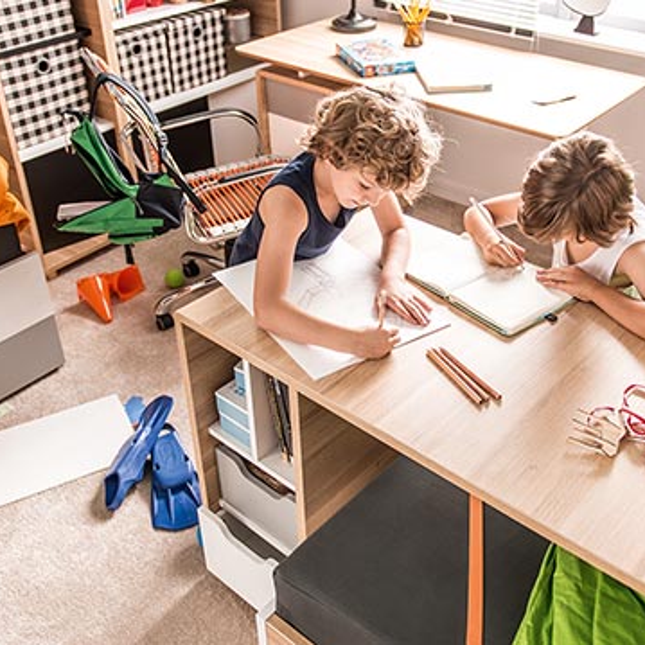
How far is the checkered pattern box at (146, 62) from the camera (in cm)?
306.9
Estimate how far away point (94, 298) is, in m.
2.832
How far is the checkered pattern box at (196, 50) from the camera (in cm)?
326.2
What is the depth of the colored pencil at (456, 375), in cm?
134.3
